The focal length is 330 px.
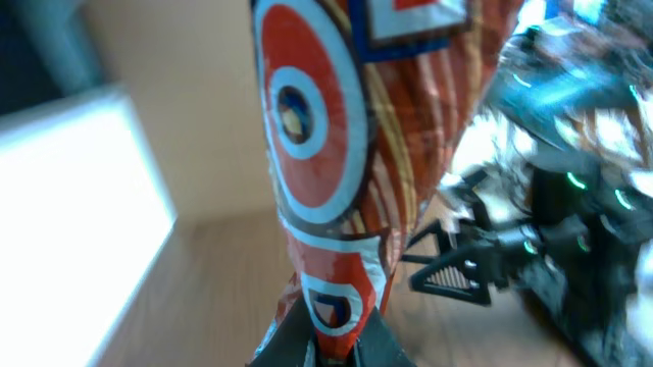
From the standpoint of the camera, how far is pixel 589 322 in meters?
0.421

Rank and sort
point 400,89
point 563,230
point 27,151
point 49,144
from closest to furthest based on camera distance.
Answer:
point 400,89 < point 563,230 < point 27,151 < point 49,144

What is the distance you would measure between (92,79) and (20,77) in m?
0.159

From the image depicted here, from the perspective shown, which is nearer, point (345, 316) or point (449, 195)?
point (345, 316)

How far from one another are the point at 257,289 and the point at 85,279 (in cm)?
29.9

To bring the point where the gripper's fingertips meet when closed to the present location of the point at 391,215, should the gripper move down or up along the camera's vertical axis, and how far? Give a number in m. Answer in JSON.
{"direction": "up", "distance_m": 0.028}

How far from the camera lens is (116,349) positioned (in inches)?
23.09

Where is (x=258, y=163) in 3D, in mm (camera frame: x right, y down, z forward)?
(-190, -55, 892)

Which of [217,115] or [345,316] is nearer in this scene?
[345,316]

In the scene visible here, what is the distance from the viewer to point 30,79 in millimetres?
640

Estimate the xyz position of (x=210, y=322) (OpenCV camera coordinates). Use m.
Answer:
(-0.217, 0.255, 0.604)

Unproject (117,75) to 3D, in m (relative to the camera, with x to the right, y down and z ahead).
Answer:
(-0.496, -0.253, 0.770)

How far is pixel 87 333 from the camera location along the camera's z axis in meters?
0.544

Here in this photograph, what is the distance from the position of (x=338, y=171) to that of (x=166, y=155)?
0.921m

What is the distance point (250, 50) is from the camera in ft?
2.517

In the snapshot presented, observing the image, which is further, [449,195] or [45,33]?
[45,33]

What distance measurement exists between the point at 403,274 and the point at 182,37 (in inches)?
27.56

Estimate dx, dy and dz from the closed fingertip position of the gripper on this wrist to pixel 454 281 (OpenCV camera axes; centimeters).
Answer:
(12.9, 6.7, 24.3)

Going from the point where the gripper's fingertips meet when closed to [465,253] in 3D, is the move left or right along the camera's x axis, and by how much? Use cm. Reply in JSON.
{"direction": "right", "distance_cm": 13.5}

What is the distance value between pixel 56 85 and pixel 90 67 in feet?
0.288

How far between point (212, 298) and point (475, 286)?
20.56 inches

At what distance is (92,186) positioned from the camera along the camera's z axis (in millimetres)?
643

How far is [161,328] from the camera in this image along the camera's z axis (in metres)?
0.613

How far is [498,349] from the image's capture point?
464 millimetres

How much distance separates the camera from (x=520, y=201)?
367 mm

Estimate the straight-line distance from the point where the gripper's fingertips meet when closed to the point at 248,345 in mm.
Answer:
523

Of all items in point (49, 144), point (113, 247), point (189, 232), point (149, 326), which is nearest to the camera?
point (49, 144)
